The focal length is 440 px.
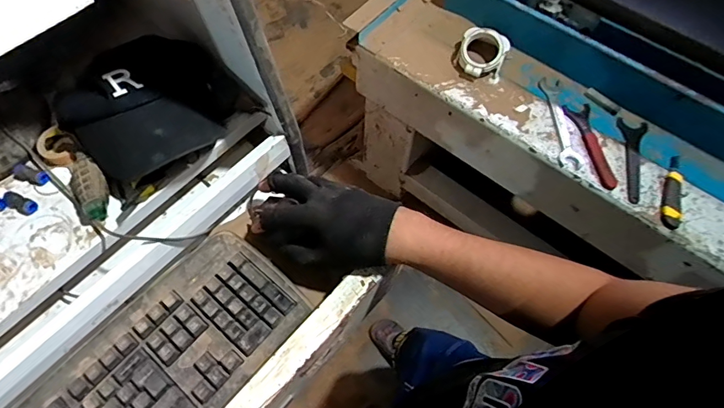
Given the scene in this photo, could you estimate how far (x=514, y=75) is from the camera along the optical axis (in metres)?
1.162

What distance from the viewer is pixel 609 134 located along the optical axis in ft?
3.532

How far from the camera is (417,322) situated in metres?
1.573

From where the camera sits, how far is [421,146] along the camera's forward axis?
4.623 ft

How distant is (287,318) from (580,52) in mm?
997

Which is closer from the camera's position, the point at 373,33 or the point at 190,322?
the point at 190,322

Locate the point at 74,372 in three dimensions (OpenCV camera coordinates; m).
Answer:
(-0.303, 0.178, 0.464)

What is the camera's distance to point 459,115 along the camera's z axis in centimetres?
115.9

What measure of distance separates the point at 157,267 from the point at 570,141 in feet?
3.145

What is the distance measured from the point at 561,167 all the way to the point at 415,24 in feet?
1.880

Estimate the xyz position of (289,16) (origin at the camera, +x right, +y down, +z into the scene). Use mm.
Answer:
(-376, -974, 2284)

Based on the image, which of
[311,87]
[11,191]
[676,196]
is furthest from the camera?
[311,87]

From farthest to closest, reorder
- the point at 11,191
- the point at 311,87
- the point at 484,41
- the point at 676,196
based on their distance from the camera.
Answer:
1. the point at 311,87
2. the point at 484,41
3. the point at 676,196
4. the point at 11,191

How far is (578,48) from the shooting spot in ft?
3.564

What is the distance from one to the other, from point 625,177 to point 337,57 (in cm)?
145.5

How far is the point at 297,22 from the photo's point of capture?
228.9 centimetres

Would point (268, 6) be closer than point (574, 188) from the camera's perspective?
No

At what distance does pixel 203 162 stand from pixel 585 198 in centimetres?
88.8

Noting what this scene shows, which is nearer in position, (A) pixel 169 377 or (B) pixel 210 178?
(A) pixel 169 377

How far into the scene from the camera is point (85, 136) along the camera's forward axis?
49.9cm

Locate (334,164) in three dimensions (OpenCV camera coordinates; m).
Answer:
(-0.115, -0.163, 1.823)

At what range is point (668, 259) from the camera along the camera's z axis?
993 millimetres

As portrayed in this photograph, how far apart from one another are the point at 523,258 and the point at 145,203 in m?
0.434
